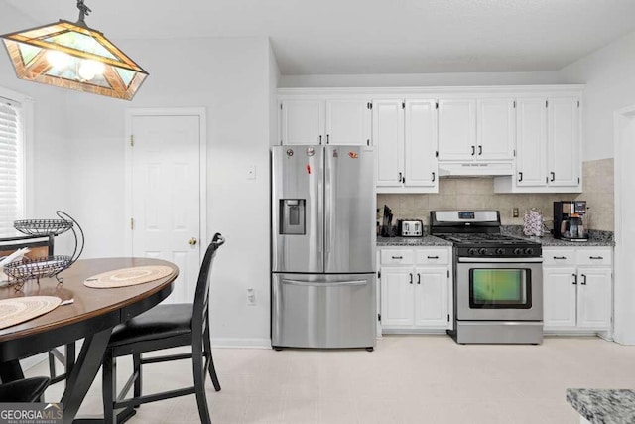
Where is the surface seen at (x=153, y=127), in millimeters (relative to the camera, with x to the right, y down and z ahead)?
(-1482, -761, 3141)

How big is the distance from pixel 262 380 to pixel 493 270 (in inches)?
88.2

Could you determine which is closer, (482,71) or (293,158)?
(293,158)

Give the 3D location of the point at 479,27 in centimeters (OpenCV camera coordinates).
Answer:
(137, -156, 294)

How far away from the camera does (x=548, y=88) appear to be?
3555mm

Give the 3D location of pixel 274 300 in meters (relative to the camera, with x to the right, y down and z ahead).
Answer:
(-0.38, 0.78, 3.09)

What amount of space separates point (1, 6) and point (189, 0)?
1361 mm

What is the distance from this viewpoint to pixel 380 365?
2787mm

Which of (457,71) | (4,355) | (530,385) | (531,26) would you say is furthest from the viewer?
(457,71)

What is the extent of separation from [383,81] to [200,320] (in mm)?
3266

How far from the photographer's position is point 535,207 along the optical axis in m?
3.89

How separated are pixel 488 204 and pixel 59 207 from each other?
430 centimetres

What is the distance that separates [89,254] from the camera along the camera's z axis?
3.20 metres

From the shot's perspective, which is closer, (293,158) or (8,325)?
(8,325)

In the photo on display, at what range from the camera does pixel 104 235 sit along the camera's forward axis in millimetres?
3186

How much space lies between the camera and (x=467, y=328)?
3191mm

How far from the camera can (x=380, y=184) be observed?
3.62 meters

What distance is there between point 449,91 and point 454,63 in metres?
0.34

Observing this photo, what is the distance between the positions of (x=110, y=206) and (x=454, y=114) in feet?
11.4

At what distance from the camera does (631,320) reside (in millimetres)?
3162

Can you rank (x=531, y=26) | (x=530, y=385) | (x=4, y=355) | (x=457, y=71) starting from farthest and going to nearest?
1. (x=457, y=71)
2. (x=531, y=26)
3. (x=530, y=385)
4. (x=4, y=355)

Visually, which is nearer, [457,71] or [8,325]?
[8,325]

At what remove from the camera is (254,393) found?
2.38 m
